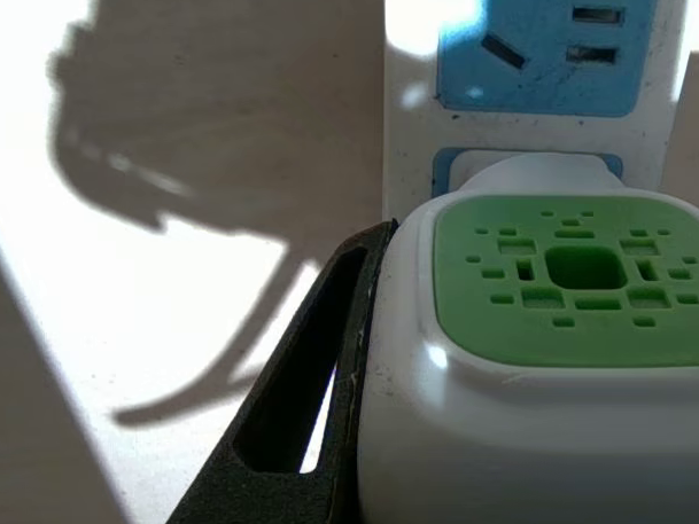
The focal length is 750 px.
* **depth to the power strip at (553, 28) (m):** 0.12
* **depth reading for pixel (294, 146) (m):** 0.17
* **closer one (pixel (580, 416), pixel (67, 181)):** pixel (580, 416)
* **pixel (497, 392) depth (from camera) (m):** 0.07
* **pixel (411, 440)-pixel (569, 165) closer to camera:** pixel (411, 440)
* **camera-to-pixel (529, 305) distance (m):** 0.08
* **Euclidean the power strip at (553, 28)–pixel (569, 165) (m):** 0.02
